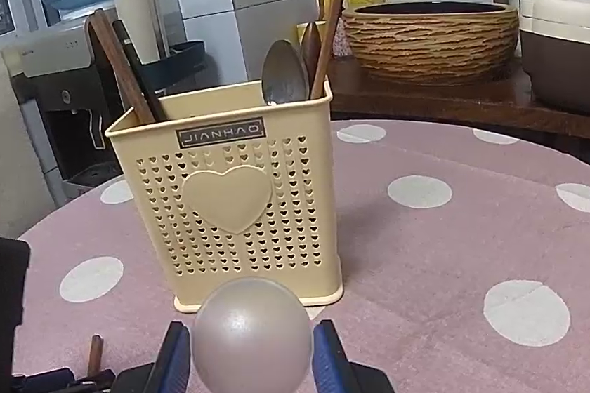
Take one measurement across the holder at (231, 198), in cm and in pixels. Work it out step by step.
Actual size ≈ 13.1 cm
Edge pixels: (134, 201), (333, 190)
Size in pixels = √((333 - 134)² + (201 - 190)²) = 199 px
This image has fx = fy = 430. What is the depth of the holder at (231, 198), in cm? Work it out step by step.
Depth = focal length · actual size / size in pixels = 430 · 13.1 / 199 = 28.3 cm
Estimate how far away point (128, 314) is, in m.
0.344
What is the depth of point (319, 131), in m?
0.242
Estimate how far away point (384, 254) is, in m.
0.350
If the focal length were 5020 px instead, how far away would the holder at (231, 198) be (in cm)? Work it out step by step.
Depth = focal length · actual size / size in pixels = 5020 · 13.1 / 199 = 330.5 cm
